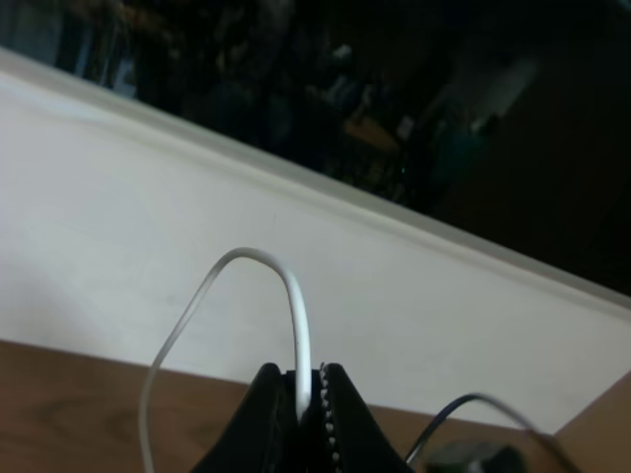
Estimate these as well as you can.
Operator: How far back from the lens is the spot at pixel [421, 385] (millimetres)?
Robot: 829 mm
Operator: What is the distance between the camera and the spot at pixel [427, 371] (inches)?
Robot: 31.8 in
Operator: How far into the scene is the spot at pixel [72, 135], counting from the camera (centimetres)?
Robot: 44.8 cm
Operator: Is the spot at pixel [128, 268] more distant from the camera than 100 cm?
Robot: No
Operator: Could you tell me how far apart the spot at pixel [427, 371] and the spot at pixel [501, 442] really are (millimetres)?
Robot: 305 mm
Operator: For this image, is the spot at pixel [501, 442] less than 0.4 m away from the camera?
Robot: No
